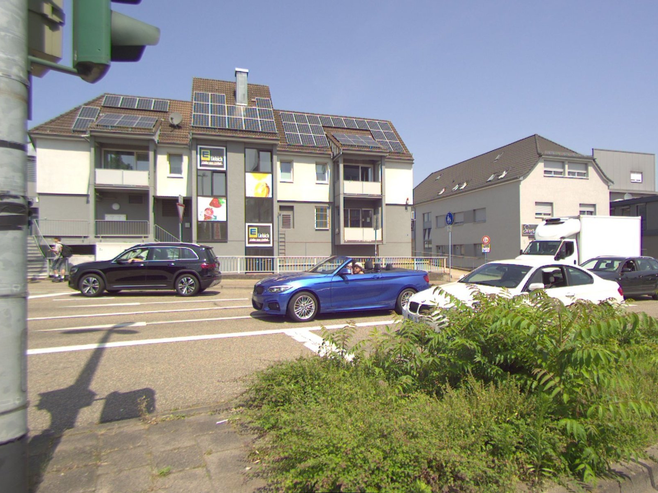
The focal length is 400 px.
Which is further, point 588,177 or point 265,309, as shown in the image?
point 588,177

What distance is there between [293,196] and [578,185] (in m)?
25.6

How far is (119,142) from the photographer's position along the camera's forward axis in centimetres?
2513

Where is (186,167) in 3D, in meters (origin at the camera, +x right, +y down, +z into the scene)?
(-9.08, -4.83, 26.06)

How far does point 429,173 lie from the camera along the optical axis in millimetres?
54323

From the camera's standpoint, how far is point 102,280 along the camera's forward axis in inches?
498

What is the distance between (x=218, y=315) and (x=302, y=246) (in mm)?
19693

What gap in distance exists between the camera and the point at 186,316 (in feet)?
27.7

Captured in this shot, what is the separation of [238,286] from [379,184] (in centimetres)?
1576

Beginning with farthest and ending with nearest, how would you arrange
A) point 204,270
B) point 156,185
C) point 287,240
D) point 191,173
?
point 287,240 → point 156,185 → point 191,173 → point 204,270

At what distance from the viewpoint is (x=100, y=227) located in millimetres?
24702

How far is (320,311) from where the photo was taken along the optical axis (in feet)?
28.9

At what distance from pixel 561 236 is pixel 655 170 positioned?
1748 inches

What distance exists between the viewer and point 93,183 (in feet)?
76.7

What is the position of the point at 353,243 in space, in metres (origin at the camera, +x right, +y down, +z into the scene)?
(1.76, -0.22, 29.26)

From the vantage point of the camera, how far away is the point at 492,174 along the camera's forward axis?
37.6 meters

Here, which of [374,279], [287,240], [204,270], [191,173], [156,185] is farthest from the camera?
[287,240]

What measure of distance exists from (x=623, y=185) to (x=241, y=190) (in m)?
45.7

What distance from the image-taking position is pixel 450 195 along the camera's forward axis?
140 feet

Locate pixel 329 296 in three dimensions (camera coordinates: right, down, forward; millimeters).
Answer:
(3, 1039, 8678)

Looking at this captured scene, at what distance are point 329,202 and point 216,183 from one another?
7.68m

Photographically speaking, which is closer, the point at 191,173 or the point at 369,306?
the point at 369,306

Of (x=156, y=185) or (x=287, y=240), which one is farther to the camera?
(x=287, y=240)
